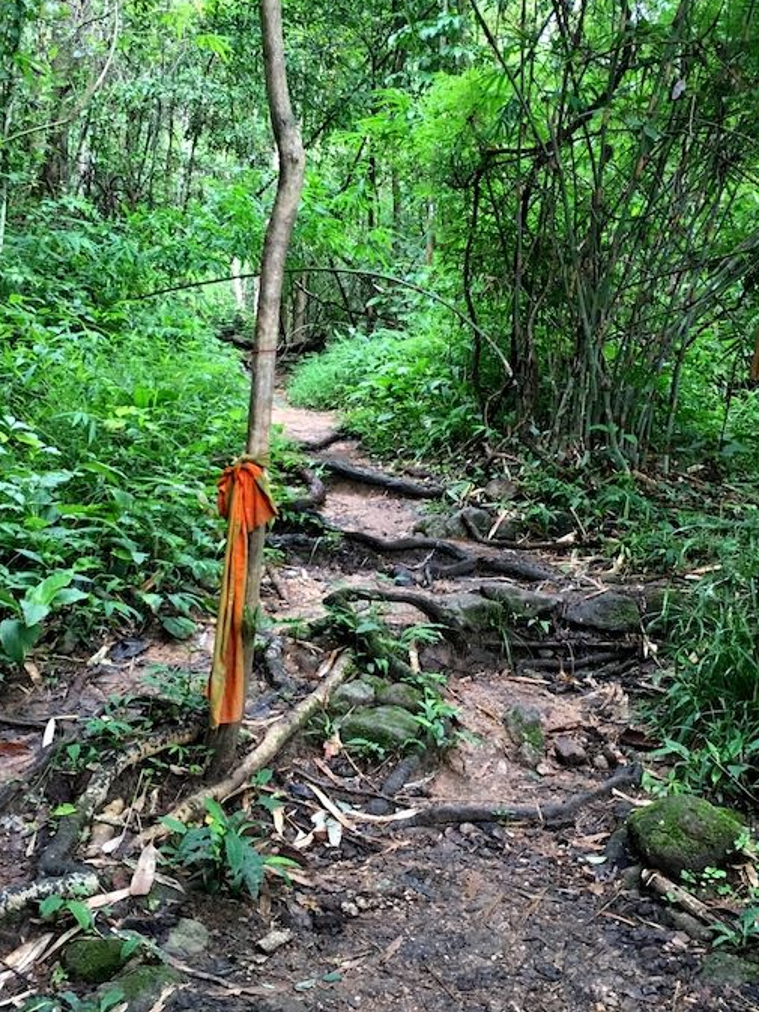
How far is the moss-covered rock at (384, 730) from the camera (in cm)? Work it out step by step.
Endpoints: (340, 720), (417, 737)
True size ≈ 35.9 cm
Size in pixels = sqrt((417 - 340)^2 + (737 - 720)^2) = 79 px
Focal length ≈ 910 px
Depth = focal length * true size / size in pixels = 910 * 35.9 / 79 = 413.5 cm
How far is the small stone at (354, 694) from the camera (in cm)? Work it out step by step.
Endpoints: (328, 704), (375, 689)
True size ≈ 23.2 cm
Size in pixels = sqrt((375 - 328)^2 + (704 - 689)^2) = 49 px
Depth = focal length * true size / size in pixels = 910 * 23.2 / 49 = 430.9 cm
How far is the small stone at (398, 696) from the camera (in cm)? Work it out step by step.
Endpoints: (376, 690), (419, 700)
True size ≈ 21.2 cm
Size in pixels = sqrt((419 - 376)^2 + (700 - 690)^2) = 44 px
Depth = focal length * true size / size in pixels = 910 * 21.2 / 44 = 438.5 cm
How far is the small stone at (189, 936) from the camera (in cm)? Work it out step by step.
Endpoints: (163, 942), (209, 942)
True size ≈ 14.2 cm
Size in pixels = 209 - 163 = 46 px
Depth = focal length * true size / size in pixels = 910 * 14.2 / 46 = 280.9 cm
